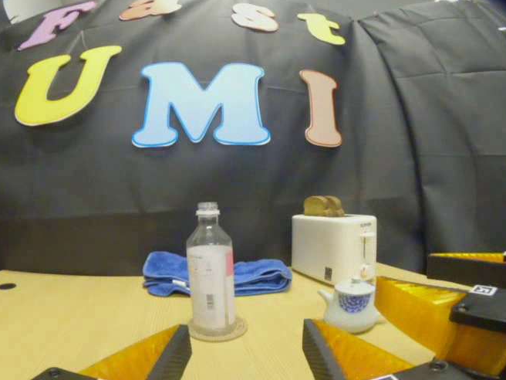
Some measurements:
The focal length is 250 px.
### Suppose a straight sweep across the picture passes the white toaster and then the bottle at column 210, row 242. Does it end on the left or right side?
left

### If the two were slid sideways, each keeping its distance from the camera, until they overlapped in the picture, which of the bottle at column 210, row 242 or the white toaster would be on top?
the bottle

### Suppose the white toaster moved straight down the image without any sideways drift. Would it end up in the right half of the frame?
yes

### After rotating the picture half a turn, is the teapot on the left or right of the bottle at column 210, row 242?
left

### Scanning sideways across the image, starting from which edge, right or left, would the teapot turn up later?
left

